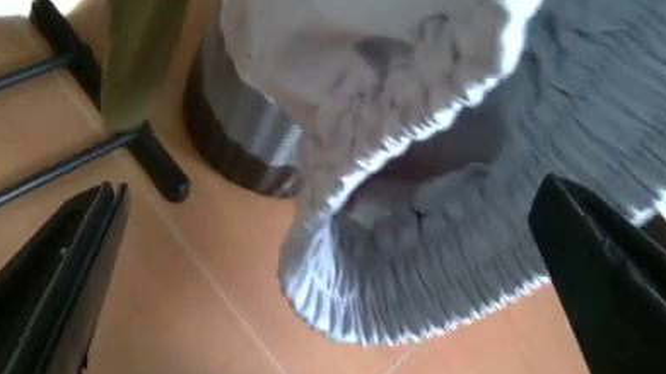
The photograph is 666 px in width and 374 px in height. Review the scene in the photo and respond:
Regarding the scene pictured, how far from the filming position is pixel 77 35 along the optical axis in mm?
928

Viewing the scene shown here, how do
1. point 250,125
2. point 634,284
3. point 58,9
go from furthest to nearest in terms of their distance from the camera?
1. point 58,9
2. point 250,125
3. point 634,284

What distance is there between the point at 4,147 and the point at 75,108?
0.420 ft

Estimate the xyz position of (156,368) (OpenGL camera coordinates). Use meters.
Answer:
(-0.244, -0.249, -0.741)

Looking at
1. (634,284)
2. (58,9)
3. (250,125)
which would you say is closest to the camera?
(634,284)

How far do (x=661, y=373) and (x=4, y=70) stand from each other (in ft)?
3.154

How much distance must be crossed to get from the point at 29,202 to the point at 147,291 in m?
0.211

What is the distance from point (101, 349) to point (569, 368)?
2.697 feet

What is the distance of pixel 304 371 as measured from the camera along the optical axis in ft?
2.728

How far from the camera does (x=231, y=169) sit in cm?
87.3

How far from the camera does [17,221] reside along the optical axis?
2.462 ft

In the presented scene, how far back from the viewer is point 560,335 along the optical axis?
1081 mm

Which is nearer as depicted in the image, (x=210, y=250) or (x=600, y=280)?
(x=600, y=280)

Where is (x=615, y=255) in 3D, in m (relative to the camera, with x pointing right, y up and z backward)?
(0.064, -0.016, -0.133)

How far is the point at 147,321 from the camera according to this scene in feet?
2.508

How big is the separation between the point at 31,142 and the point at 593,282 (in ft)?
2.803

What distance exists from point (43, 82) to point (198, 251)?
1.209 feet

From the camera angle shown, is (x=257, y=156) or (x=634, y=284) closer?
(x=634, y=284)

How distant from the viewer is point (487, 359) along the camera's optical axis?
0.977 metres

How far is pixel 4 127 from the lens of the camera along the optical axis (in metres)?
0.805

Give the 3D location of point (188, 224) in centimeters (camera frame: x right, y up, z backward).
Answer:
(-22.7, -5.9, -86.1)

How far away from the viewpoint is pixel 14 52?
87.1 centimetres

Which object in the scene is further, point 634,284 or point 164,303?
point 164,303
